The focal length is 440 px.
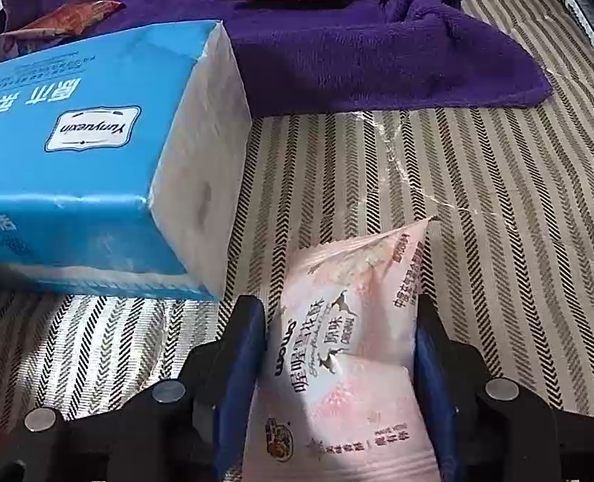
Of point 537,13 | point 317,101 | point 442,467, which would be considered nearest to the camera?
point 442,467

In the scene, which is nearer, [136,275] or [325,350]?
[325,350]

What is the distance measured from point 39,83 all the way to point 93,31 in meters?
0.183

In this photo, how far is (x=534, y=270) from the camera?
0.127 metres

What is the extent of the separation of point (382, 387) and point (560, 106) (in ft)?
0.509

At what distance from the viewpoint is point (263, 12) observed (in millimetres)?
233

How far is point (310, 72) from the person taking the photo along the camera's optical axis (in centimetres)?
16.6

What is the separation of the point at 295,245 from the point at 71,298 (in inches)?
3.32

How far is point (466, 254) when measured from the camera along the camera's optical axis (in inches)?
5.30

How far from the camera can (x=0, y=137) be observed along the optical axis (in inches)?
4.38

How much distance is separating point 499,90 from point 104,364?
7.33 inches

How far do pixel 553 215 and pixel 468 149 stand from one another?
0.142 feet

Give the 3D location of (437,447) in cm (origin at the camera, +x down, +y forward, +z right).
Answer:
(4.2, 7.8, 2.7)

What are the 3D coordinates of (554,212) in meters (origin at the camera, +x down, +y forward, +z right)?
(-0.008, 0.137, 0.091)

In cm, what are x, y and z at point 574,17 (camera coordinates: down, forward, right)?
(-13.4, 20.4, 16.9)

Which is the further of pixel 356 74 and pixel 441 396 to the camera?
pixel 356 74

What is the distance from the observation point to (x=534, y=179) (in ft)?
0.481

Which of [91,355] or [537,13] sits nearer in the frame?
[91,355]

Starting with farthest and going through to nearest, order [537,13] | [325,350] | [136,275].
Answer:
[537,13] → [136,275] → [325,350]

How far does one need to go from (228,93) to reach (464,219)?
0.304ft

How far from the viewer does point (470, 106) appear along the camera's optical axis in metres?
0.172

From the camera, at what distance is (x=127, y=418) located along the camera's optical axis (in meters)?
0.074

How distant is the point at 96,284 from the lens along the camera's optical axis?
13.3 centimetres
